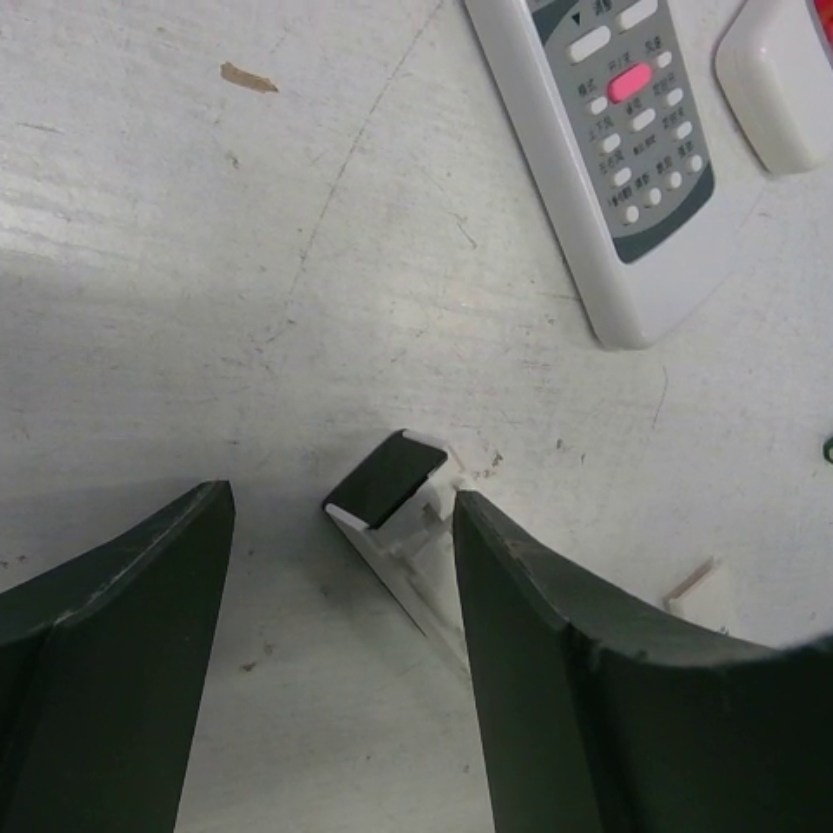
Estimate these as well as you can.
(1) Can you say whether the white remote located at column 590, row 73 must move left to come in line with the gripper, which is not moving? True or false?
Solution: True.
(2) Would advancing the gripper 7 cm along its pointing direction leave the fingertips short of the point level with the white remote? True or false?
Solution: True.
